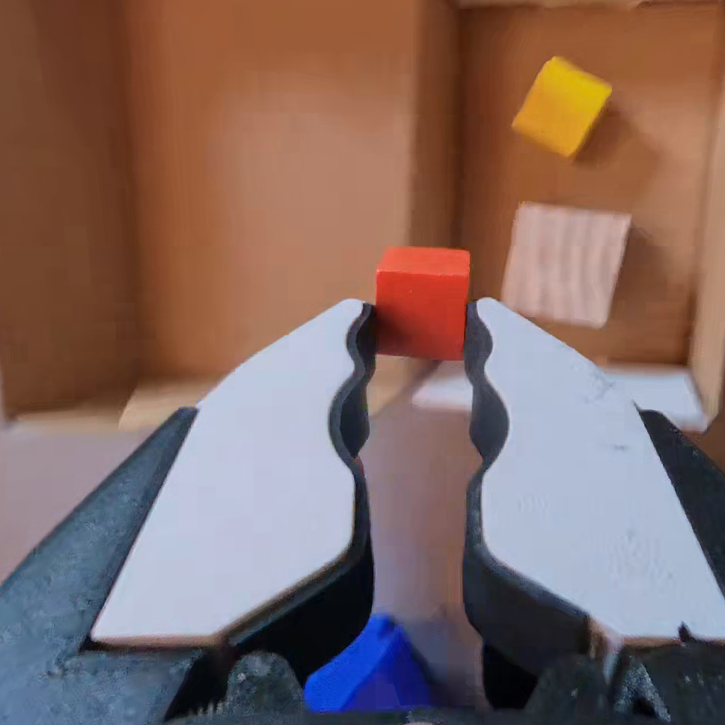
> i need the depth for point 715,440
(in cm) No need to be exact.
24 cm.
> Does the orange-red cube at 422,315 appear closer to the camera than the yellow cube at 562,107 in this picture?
Yes.
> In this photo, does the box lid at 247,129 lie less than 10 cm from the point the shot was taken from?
No.
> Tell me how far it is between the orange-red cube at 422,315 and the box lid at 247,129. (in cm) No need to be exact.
12 cm.
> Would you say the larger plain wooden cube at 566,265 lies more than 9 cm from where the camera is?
Yes.
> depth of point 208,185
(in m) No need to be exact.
0.22 m.
